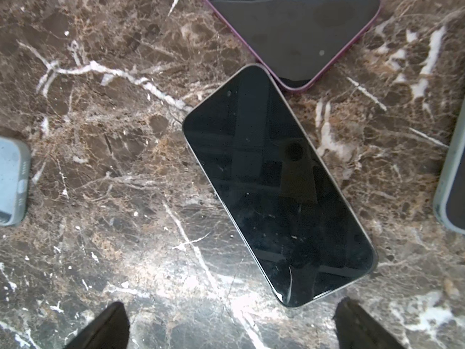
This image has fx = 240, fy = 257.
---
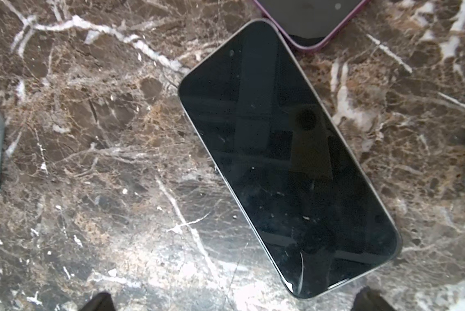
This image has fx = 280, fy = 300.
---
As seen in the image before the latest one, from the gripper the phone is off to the right.
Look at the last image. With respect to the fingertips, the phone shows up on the right side of the frame.
